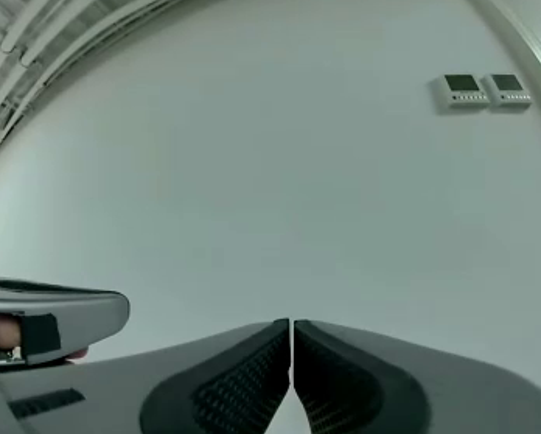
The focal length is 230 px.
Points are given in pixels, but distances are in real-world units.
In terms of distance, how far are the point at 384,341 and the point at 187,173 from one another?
0.510 metres

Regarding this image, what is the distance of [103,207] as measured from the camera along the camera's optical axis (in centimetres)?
59.4

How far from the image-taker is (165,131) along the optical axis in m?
0.584

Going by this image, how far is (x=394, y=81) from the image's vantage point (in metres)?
0.405

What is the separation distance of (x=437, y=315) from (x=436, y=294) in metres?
0.030

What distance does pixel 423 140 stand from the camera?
0.355 metres

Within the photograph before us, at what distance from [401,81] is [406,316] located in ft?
1.475

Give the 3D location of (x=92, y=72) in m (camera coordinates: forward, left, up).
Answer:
(0.998, 1.003, 0.772)

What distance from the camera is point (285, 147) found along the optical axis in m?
0.442

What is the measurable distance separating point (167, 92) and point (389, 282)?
76.6 centimetres

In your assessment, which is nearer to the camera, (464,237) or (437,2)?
(464,237)

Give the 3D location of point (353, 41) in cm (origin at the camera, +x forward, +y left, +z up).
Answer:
(46.9, -20.1, 43.6)

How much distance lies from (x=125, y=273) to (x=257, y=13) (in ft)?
2.894

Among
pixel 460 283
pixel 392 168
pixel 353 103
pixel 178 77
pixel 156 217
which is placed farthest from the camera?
pixel 178 77

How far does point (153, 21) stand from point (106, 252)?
47.29 inches

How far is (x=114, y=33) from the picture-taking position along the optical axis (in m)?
1.024

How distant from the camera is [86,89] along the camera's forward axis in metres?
0.942

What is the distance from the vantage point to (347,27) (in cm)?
49.0

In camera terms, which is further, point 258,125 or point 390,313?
point 258,125

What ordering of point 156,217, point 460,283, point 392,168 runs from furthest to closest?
point 156,217 → point 392,168 → point 460,283

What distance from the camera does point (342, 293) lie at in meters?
0.338

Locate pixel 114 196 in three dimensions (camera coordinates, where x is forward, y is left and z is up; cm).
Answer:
(58.8, 43.1, 5.0)

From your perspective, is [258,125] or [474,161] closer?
[474,161]
